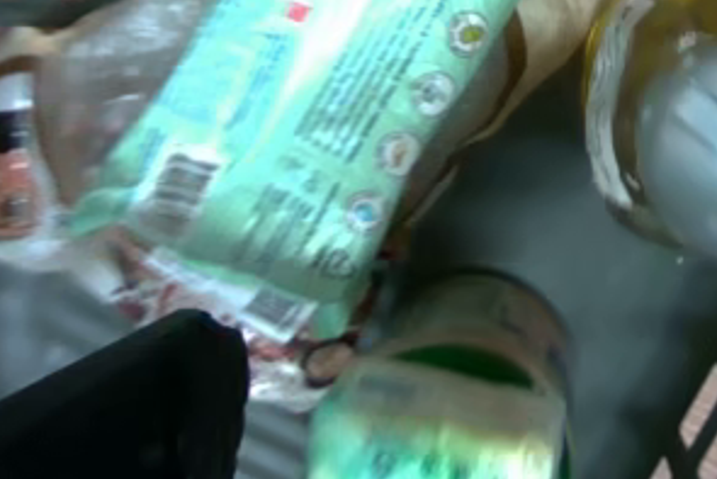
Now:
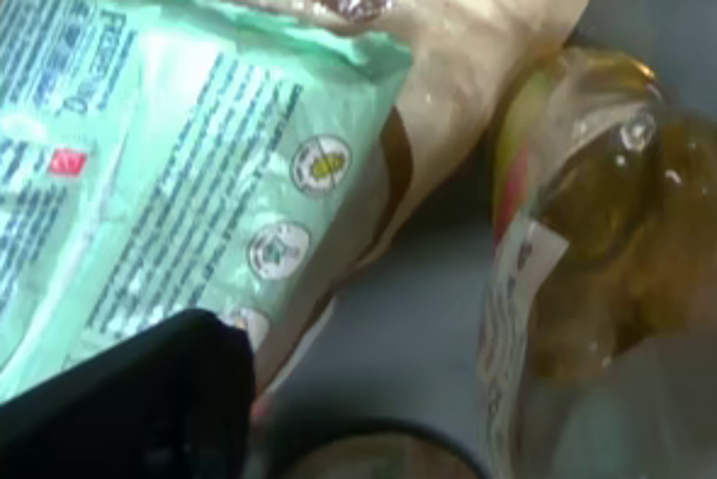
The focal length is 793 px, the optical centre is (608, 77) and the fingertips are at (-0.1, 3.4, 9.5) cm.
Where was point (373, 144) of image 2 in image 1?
[501, 29]
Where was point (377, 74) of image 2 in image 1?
out of view
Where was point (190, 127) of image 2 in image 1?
out of view
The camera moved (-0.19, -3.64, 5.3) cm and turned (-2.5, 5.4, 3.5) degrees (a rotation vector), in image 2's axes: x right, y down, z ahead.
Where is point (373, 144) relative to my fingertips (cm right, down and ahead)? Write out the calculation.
Match in image 1: (501, 29)
Lens distortion: small
Without the rotation = (501, 29) rotated by (2.5, -5.4, -3.5) degrees = (419, 2)
Shift in y = 2 - 144 = -142 px
Pixels from centre = 2 - 77 = -75 px
Depth = (focal length × move down - pixels from centre × move ahead) / shift = (793 × (-3.64) - (-75) × 5.3) / (-142) = (-2886.52 - (-397.5)) / (-142) = -2489.02 / (-142) = 17.5 cm
Right of the camera = (x - centre x) × depth / focal length = (373 - 608) × 17.5 / 793 = -5.2 cm
Down from the camera = (y - centre y) × depth / focal length = (144 - 77) × 17.5 / 793 = 1.5 cm
From the fingertips = (right, down, depth) - fingertips = (-5.2, 1.5, 17.5) - (-0.1, 3.4, 9.5) = (-5.1, -1.9, 8.0) cm
Is that point where the fingertips would close? no
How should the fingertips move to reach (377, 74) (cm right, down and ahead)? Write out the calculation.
Match in image 1: out of view, so can't triangulate
Depth by eye ≈ 16.6 cm
Right of the camera = (x - centre x) × depth / focal length = (377 - 608) × 16.6 / 793 = -4.8 cm
Down from the camera = (y - centre y) × depth / focal length = (74 - 77) × 16.6 / 793 = -0.1 cm
From the fingertips = (right, down, depth) - fingertips = (-4.8, -0.1, 16.6) - (-0.1, 3.4, 9.5) = (-4.7, -3.5, 7.1) cm
Is that point where the fingertips would close? no
